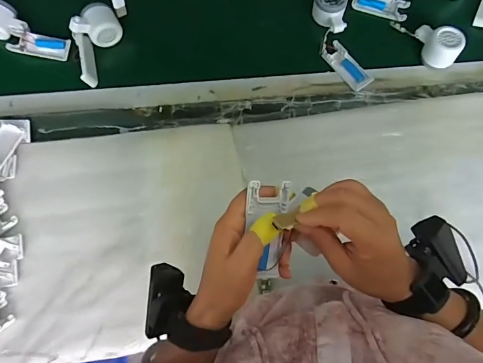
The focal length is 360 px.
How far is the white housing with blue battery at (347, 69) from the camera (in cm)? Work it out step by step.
Endpoints: (324, 43), (365, 87)
Actual size: about 10.7 cm
Apparent size = sqrt((365 - 324)^2 + (87 - 43)^2) = 60 px
Distance = focal length * actual size / apparent size = 360 * 10.7 / 60 = 64.2 cm
